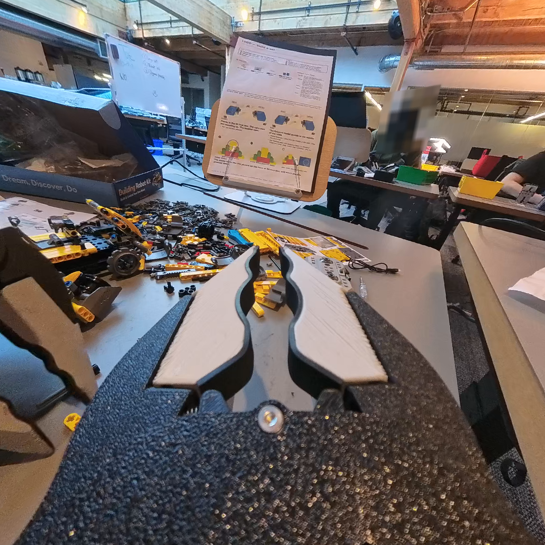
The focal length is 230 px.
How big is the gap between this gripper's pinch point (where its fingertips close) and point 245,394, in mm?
127

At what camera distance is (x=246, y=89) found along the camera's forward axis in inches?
24.33

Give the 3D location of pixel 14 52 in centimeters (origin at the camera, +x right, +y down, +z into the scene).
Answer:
(-544.1, -465.0, 483.0)

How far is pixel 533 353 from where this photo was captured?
169 millimetres

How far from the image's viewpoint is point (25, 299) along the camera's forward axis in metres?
0.142

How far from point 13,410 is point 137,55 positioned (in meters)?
3.761

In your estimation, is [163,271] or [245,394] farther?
[163,271]

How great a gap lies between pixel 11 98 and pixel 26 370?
1.988 ft

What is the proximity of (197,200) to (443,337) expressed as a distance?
2.074 ft

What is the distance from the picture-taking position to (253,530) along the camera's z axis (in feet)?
0.123

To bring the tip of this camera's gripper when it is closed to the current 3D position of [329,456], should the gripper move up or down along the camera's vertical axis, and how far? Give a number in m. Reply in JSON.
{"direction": "down", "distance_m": 0.051}

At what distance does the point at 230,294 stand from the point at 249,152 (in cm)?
61.6

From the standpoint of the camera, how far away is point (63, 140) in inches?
20.63

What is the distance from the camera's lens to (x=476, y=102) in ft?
16.209

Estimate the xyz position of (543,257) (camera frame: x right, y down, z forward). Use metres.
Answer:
(0.454, -0.025, 0.384)

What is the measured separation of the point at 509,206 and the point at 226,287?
1869mm

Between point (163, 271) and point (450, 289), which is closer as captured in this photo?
point (163, 271)

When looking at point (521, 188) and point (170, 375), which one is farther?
point (521, 188)

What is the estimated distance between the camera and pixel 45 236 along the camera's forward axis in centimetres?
29.3

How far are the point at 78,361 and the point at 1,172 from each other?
0.598 metres

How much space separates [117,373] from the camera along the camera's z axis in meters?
0.065

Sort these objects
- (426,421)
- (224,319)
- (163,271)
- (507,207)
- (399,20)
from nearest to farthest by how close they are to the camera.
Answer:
(426,421) < (224,319) < (163,271) < (507,207) < (399,20)

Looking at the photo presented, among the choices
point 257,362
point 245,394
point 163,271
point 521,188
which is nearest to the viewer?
point 245,394

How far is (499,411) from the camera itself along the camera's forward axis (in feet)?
0.929

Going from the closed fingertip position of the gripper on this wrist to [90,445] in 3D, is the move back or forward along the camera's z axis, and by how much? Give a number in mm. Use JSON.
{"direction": "back", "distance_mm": 102}

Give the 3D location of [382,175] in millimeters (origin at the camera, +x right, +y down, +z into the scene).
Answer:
(768, -675, 1591)

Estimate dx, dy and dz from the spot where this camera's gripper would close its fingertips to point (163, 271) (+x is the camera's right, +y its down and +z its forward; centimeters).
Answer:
(-15.7, 1.2, 17.9)
